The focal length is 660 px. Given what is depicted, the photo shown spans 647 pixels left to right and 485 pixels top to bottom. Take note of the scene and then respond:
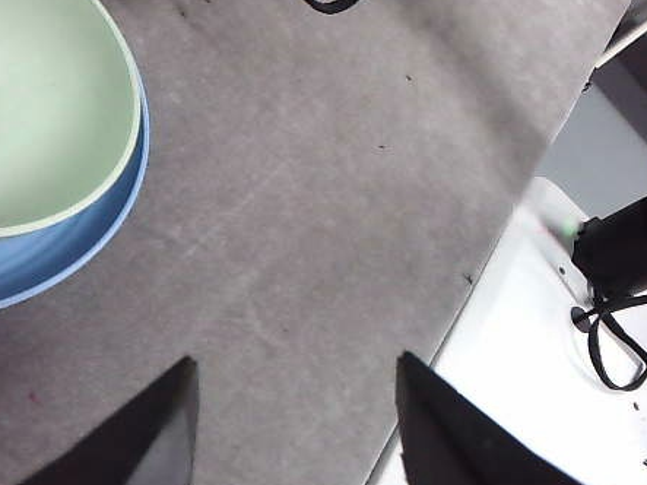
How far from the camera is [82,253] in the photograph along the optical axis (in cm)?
25.8

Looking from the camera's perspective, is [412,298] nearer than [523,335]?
Yes

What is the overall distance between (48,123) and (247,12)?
193 mm

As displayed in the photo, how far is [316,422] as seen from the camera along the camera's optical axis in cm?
34.3

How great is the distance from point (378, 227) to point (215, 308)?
0.13m

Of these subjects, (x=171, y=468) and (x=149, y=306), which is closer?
(x=171, y=468)

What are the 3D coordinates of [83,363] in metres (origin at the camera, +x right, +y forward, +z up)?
(-0.104, 0.288, -0.052)

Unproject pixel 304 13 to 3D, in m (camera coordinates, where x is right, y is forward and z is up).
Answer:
(-0.013, 0.464, 0.162)

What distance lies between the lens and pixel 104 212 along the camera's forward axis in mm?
273

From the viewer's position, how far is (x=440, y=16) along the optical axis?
1.848ft

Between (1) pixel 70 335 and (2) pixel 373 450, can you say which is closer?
(1) pixel 70 335

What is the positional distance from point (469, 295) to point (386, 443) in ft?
0.41

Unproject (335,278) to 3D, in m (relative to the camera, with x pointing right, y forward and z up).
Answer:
(0.007, 0.386, -0.021)

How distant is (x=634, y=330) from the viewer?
533 millimetres

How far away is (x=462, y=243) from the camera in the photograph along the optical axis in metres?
0.46

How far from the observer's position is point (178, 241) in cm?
33.7

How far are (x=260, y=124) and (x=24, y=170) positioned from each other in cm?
15.9

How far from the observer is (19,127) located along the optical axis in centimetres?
28.0

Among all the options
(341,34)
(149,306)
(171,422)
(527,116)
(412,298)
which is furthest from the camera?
(527,116)

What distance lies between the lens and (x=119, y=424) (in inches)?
3.74

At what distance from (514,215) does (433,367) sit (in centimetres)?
16.4

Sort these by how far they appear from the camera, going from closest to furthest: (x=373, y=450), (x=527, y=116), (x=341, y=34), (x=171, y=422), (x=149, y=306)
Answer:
(x=171, y=422) < (x=149, y=306) < (x=373, y=450) < (x=341, y=34) < (x=527, y=116)

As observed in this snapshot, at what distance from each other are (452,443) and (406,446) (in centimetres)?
2.5
